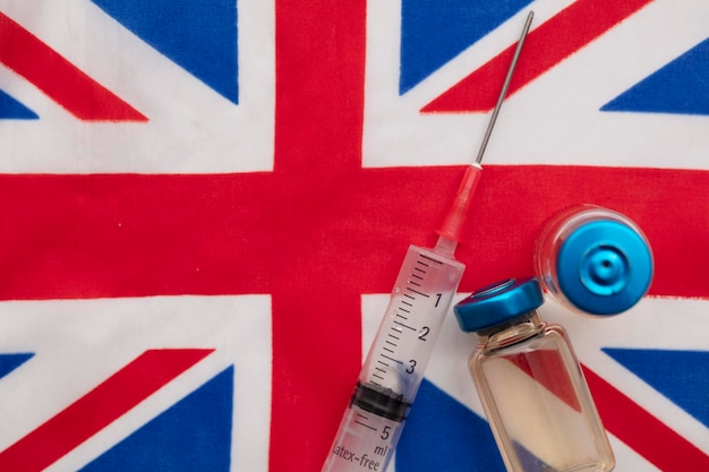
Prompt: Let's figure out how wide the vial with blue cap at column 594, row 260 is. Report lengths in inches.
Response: approx. 1.0 inches

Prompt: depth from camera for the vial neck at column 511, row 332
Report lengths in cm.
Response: approx. 21.9 centimetres

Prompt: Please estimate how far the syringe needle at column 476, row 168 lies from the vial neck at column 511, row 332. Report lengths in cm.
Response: approx. 3.8 centimetres

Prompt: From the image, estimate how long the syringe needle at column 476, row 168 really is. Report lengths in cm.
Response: approx. 5.7 centimetres

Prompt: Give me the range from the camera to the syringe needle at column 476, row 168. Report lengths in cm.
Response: approx. 22.6 centimetres

